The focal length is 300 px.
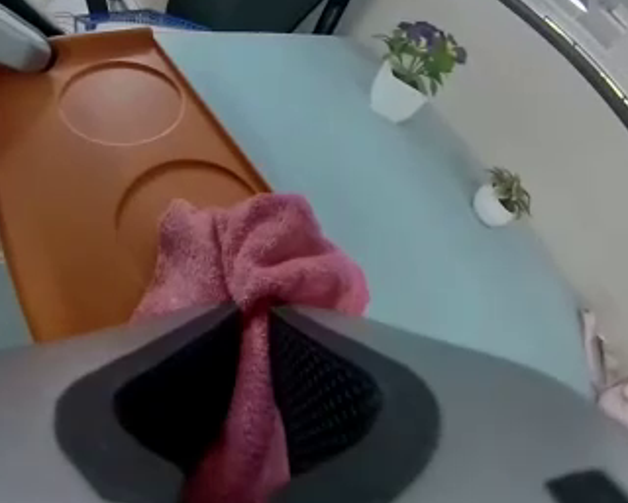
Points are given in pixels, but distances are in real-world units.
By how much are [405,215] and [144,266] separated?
290 millimetres

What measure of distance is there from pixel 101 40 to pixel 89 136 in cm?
9.3

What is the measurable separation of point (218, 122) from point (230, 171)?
3.6 centimetres

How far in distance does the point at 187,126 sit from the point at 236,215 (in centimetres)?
8.4

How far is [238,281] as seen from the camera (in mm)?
116

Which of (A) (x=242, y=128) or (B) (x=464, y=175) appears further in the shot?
(B) (x=464, y=175)

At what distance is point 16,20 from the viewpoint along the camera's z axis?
0.082 metres

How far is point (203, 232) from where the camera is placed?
0.407ft

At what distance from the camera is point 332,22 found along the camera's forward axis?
541 millimetres

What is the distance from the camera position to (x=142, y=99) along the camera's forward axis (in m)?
0.153

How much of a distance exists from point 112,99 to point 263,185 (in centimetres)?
11.6

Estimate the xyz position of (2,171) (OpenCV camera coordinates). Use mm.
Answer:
(-156, -28, 97)

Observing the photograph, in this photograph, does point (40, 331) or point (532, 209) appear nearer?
point (40, 331)

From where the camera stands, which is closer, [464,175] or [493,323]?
[493,323]

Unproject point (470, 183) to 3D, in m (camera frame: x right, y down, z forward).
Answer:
(0.253, -0.096, 0.452)

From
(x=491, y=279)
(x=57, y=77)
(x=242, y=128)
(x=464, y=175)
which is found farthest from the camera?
(x=464, y=175)

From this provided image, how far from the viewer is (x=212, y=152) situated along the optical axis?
16.4 centimetres

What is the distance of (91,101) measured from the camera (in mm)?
134

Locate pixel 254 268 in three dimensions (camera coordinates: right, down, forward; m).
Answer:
(-0.023, 0.007, 0.116)

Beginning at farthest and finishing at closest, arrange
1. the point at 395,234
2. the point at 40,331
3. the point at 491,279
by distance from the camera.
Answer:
the point at 491,279 → the point at 395,234 → the point at 40,331

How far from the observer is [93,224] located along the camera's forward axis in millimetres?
118

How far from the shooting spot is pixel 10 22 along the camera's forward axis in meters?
0.078

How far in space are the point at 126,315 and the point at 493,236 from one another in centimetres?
45.9
